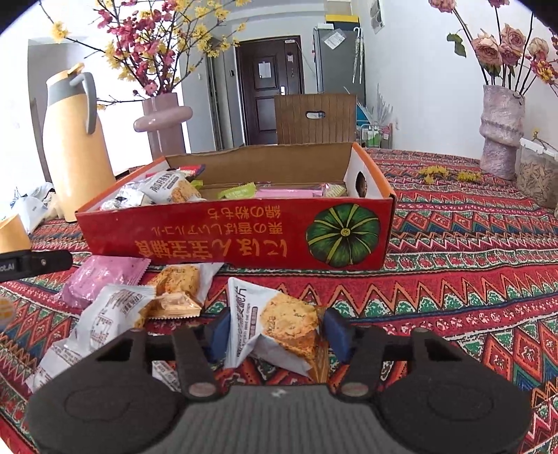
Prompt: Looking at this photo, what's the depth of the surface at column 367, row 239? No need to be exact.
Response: 198mm

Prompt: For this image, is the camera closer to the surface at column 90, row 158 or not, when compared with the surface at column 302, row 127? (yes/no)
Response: yes

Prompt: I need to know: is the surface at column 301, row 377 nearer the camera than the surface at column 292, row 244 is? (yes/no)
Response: yes

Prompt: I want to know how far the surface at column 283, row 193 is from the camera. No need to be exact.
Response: 263mm

